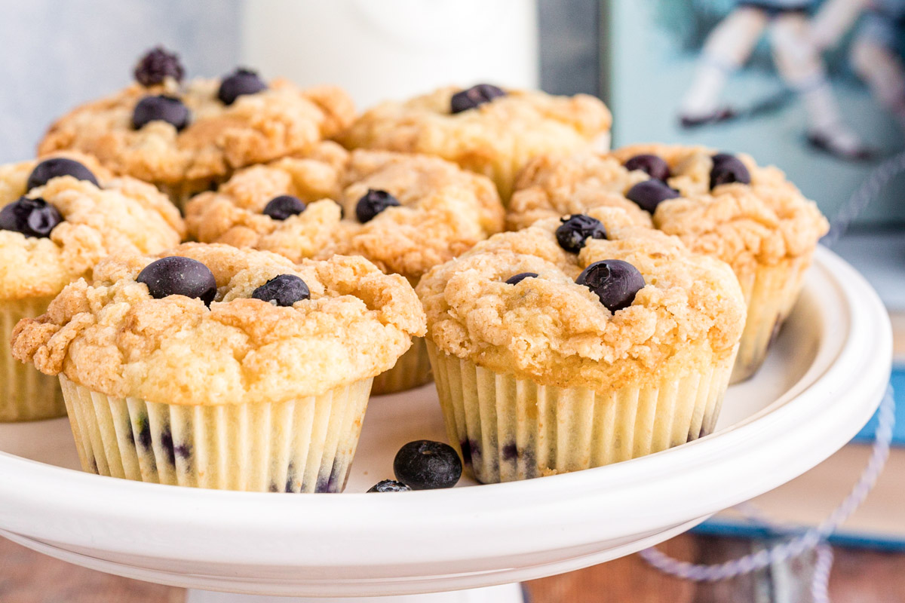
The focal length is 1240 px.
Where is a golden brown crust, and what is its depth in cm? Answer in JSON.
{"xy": [226, 330], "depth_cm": 23.4}
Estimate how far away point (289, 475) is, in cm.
24.7
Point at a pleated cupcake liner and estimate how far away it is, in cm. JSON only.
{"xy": [220, 440], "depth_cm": 23.8}
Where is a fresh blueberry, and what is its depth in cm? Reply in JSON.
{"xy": [179, 279], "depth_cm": 24.5}
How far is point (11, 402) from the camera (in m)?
0.281
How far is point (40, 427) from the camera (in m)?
0.282
